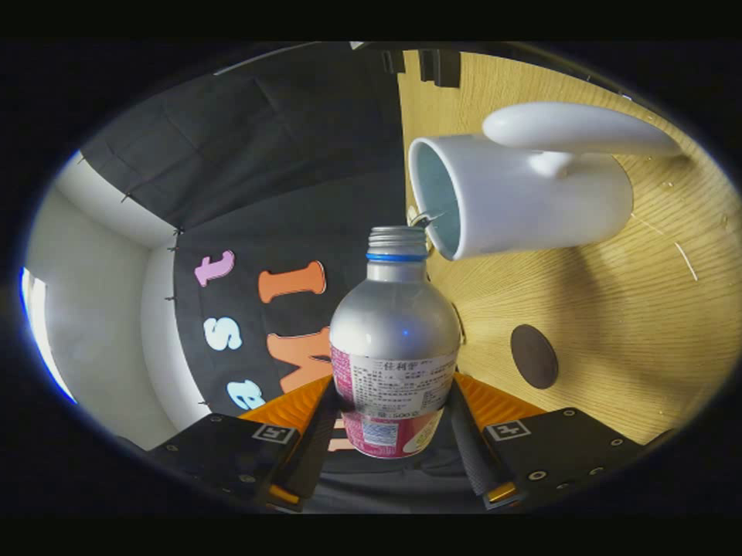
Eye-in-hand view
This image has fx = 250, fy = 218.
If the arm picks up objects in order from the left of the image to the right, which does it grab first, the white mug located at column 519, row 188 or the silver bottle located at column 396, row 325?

the silver bottle

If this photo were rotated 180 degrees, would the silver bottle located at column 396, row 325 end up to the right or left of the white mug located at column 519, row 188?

right

